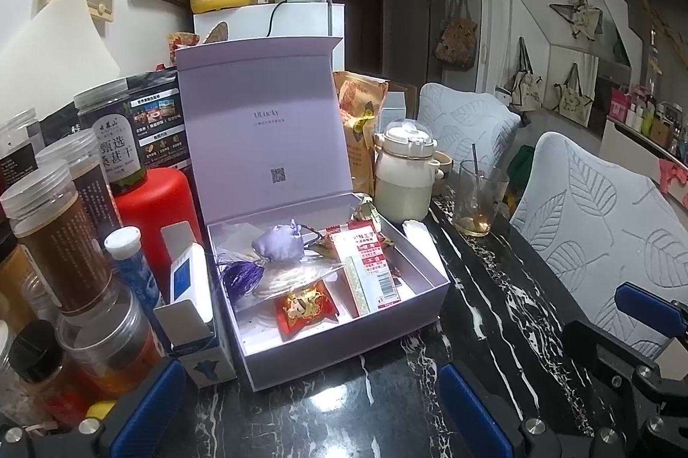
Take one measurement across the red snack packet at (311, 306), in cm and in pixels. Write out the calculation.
Actual span ≈ 6.3 cm
Edges: (277, 321), (331, 298)
Apparent span = √((331 − 277)² + (321 − 298)²) = 59 px
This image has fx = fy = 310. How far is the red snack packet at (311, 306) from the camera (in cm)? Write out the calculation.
Depth = focal length × actual span ÷ apparent span = 310 × 6.3 ÷ 59 = 33.1 cm
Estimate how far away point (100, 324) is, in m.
0.198
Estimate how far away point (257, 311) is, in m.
0.350
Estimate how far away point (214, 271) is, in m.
0.356
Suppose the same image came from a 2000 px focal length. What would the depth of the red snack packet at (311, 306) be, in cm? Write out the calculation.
Depth = focal length × actual span ÷ apparent span = 2000 × 6.3 ÷ 59 = 213.6 cm
